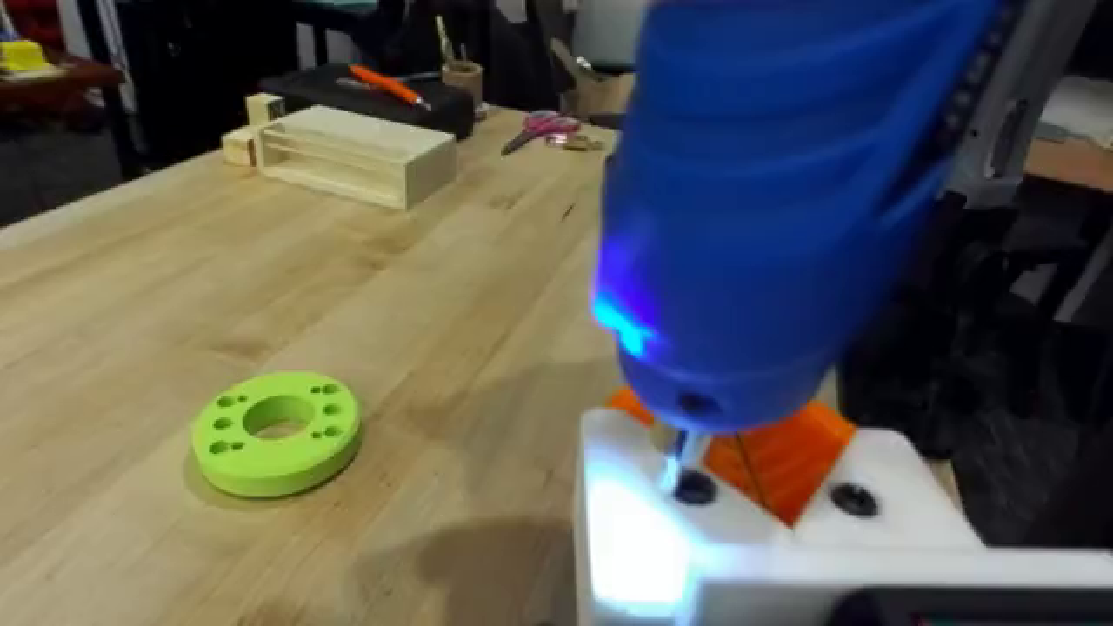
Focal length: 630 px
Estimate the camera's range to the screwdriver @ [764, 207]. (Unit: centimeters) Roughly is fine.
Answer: About 8 centimeters.
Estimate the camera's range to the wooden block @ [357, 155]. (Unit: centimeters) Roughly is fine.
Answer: About 66 centimeters.
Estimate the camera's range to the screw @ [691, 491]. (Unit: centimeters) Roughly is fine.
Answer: About 12 centimeters.
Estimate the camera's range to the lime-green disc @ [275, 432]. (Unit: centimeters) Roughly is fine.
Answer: About 37 centimeters.
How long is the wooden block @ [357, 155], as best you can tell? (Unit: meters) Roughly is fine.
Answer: About 0.22 meters.
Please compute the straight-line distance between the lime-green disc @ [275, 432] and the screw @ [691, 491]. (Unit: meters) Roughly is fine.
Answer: I'd say 0.32 meters.
